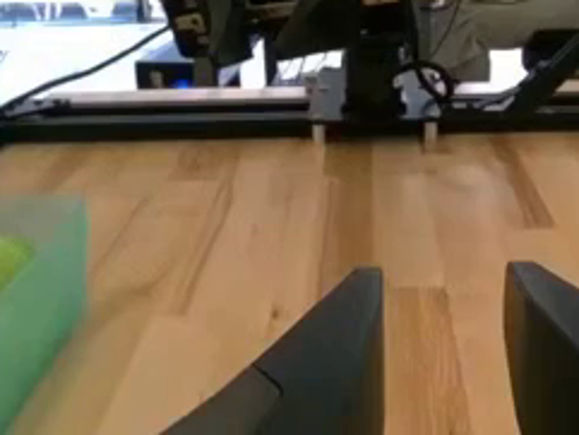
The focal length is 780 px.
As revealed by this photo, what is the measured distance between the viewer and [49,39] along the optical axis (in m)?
3.583

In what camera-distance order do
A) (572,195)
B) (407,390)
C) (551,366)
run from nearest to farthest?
(551,366)
(407,390)
(572,195)

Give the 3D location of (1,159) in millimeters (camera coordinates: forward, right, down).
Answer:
(693, -246, -51)

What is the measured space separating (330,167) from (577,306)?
0.554m

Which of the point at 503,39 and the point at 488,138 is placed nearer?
the point at 488,138

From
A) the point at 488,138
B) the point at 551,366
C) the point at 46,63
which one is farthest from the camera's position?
the point at 46,63

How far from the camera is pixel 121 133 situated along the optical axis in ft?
2.418

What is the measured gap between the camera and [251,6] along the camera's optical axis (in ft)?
1.777

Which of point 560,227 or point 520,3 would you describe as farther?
point 520,3

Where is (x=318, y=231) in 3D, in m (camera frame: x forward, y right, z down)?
(0.528, 0.021, 0.009)

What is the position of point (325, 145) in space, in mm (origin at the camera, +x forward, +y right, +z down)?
(691, 33, -65)

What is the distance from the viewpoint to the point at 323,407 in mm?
67

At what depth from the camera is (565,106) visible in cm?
73.2

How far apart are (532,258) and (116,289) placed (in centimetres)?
25.3

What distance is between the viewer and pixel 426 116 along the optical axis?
711 millimetres

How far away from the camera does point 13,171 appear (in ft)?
2.186

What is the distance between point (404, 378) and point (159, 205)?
0.275m

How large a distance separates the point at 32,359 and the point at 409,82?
499 mm

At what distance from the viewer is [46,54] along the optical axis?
3446 millimetres

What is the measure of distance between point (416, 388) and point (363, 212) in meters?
0.209

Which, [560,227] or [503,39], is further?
[503,39]

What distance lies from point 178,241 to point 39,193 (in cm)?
16.2

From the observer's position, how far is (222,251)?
50.5 centimetres
